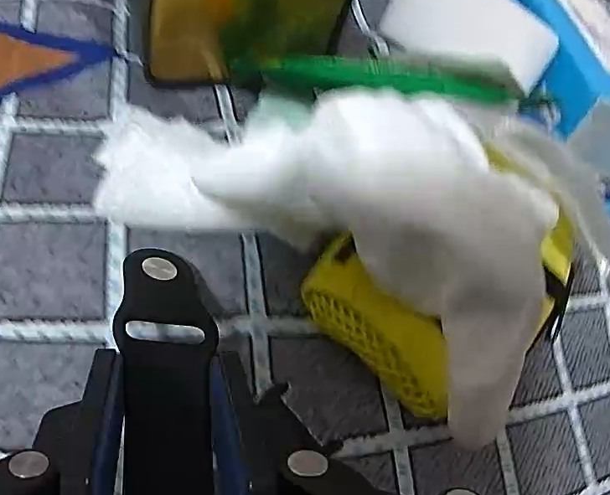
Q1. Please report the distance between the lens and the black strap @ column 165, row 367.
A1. about 11.2 cm

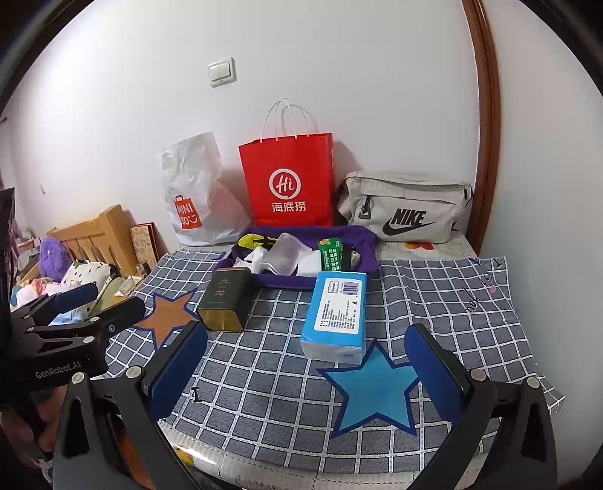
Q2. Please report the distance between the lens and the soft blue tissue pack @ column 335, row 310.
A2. about 35.0 cm

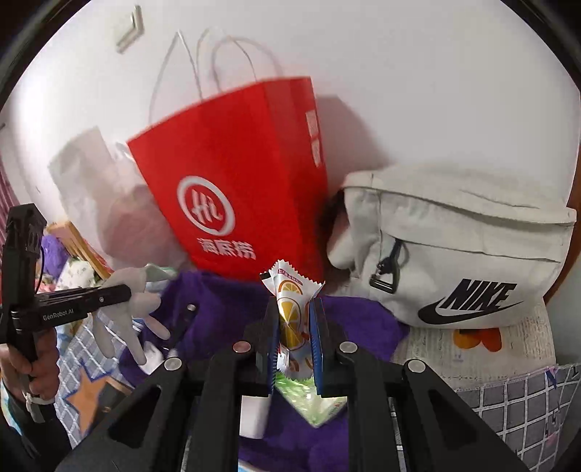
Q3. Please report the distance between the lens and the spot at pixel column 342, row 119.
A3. about 25.0 cm

